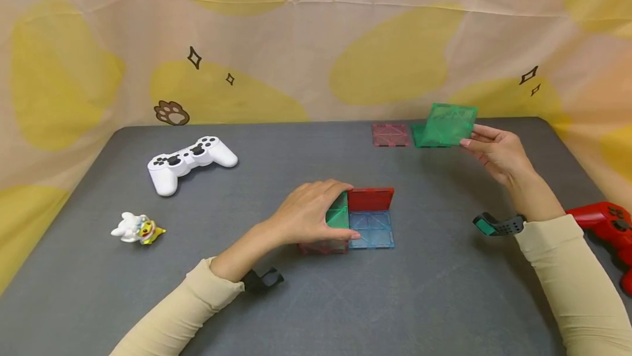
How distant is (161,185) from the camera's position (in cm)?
54.1

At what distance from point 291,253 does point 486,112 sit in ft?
1.826

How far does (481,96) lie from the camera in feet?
1.895

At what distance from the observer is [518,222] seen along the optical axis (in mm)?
363

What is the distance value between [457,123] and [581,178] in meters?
0.318

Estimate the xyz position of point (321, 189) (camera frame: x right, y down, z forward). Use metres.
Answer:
(0.008, 0.018, 0.406)

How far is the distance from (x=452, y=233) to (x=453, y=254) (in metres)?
0.040

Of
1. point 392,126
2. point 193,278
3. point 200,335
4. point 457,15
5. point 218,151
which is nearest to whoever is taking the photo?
point 193,278

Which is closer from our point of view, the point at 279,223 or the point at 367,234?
the point at 279,223

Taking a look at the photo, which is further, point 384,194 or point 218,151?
point 218,151

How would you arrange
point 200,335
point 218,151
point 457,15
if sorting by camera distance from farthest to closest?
point 218,151 > point 457,15 > point 200,335

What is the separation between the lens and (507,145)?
15.27 inches

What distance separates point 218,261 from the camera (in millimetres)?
348

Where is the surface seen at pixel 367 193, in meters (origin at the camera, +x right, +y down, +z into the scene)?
(0.083, 0.028, 0.441)

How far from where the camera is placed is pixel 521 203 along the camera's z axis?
364 mm

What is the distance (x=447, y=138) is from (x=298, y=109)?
327 millimetres

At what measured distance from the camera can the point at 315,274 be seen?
0.434 m

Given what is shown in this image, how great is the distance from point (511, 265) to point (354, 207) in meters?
0.265

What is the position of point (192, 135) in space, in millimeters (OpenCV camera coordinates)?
(-284, -108, 667)

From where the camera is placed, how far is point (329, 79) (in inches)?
22.33

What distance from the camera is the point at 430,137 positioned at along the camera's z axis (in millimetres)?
475

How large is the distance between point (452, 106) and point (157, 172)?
551mm

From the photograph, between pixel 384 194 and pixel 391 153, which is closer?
pixel 384 194
